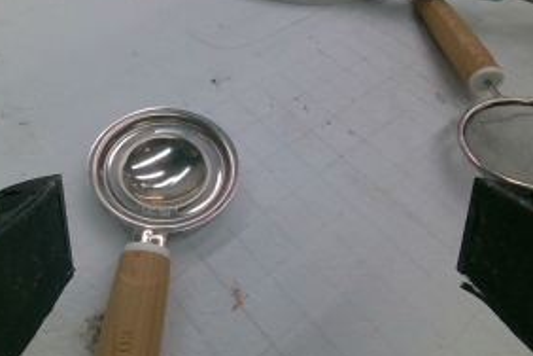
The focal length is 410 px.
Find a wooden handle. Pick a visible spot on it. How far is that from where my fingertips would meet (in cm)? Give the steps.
Where the fingertips would meet: pixel (258, 197), depth ≈ 11.4 cm
Wooden handle: pixel (127, 355), depth ≈ 14.7 cm
Ahead = object depth - fingertip depth = 14.7 - 11.4 = 3.3 cm
Right of the fingertips ≈ -4.4 cm
Down from the fingertips ≈ 5.9 cm
Total distance = sqrt(ahead^2 + right^2 + down^2) = sqrt(3.3^2 + (-4.4)^2 + 5.9^2) = 8.1 cm
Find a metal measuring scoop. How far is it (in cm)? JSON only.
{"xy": [163, 156], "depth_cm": 20.8}
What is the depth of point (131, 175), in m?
0.199
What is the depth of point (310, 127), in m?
0.242
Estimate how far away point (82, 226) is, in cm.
19.6
